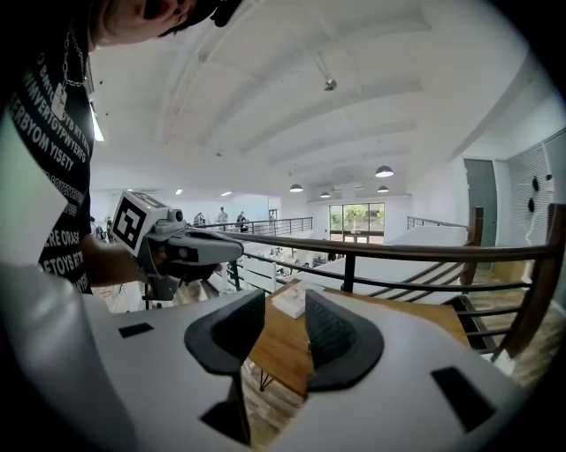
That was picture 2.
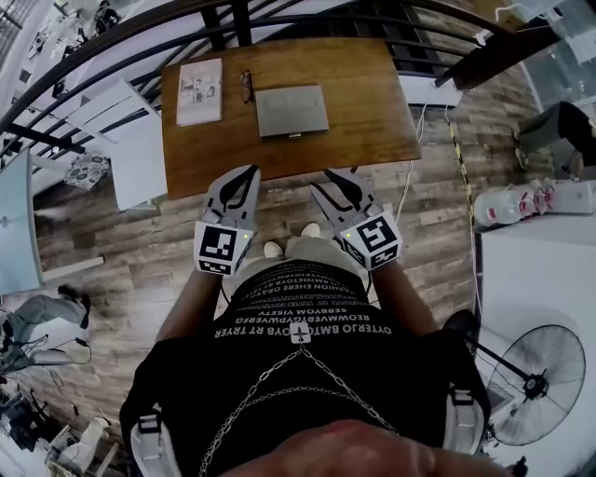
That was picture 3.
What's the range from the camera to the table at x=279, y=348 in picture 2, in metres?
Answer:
0.39 meters
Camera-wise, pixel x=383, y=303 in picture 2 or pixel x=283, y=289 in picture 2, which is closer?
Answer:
Pixel x=383, y=303 in picture 2
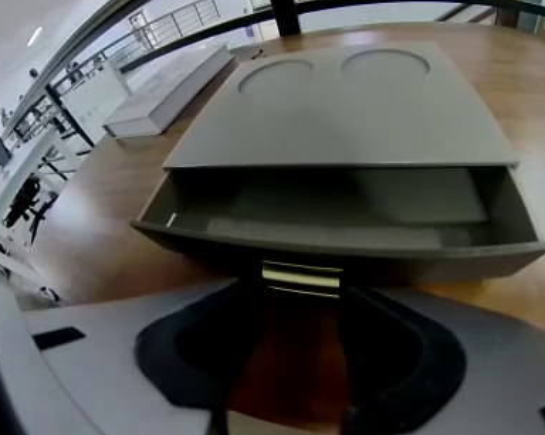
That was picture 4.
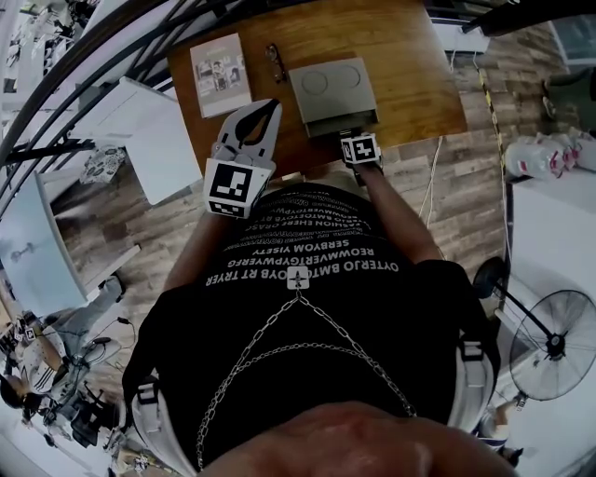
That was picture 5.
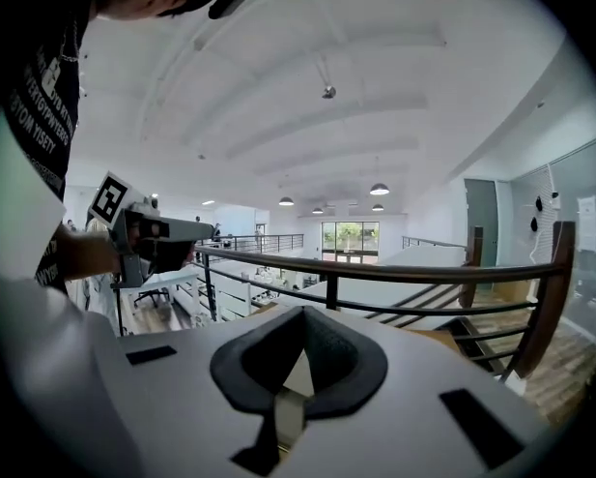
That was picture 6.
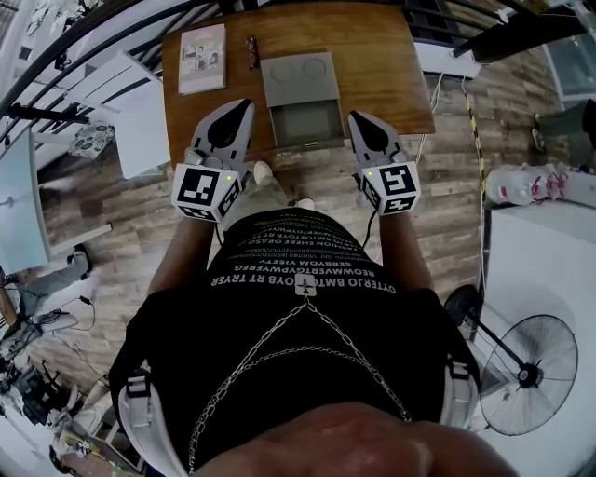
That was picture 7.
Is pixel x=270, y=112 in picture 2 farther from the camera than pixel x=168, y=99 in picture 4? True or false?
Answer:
True
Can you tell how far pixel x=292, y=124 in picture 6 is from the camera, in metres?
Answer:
3.05 meters
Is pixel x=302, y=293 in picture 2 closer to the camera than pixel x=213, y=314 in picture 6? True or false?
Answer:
True
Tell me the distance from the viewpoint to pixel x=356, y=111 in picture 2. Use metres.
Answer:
2.51 meters
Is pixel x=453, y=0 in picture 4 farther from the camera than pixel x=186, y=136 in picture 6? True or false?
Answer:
False
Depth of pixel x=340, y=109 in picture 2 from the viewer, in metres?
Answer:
2.52 meters
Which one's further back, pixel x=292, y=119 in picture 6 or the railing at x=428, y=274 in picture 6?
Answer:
Pixel x=292, y=119 in picture 6
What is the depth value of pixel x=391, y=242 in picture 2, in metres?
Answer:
1.76 meters
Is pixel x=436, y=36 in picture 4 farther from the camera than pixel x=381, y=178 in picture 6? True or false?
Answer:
False
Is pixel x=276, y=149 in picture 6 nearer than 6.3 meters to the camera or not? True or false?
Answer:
True
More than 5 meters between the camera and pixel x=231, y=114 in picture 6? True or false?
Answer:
False
